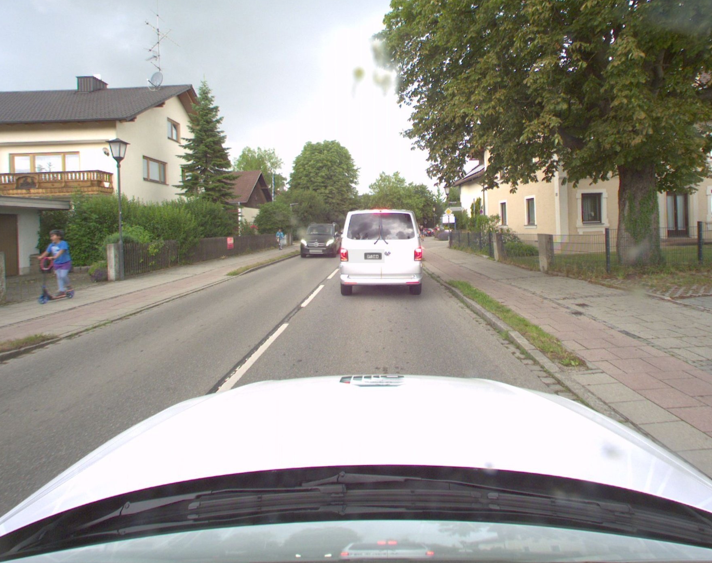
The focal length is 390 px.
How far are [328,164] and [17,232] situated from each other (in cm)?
4291

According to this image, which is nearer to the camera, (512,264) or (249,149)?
(512,264)

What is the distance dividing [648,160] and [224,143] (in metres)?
21.6

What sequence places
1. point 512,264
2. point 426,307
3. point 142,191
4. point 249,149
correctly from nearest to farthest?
point 426,307, point 512,264, point 142,191, point 249,149

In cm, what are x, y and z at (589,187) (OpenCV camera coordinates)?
(1043, -415, 1688)

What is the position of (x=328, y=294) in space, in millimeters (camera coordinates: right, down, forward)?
(-644, 278, 9348)

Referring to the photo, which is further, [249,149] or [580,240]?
[249,149]

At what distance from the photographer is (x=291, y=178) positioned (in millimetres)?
54626

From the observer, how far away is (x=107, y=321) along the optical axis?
23.4ft

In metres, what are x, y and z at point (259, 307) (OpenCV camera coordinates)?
(-1.91, 0.46, 7.99)

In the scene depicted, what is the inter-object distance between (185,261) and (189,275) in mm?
3107

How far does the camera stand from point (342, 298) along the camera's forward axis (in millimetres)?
8772

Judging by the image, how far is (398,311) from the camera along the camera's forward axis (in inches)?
294

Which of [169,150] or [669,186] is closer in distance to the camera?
[669,186]

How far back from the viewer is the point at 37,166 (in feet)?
64.9

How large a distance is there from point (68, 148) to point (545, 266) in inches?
869

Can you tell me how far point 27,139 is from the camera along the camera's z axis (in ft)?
61.0

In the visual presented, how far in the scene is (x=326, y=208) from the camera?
52.3 meters

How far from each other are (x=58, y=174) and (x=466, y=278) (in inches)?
726

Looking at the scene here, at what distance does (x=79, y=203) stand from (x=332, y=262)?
35.2 feet

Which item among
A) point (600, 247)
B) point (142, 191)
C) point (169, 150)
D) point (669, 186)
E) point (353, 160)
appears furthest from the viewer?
point (353, 160)

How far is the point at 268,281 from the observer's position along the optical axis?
1174cm

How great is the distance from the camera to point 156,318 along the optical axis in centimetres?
734
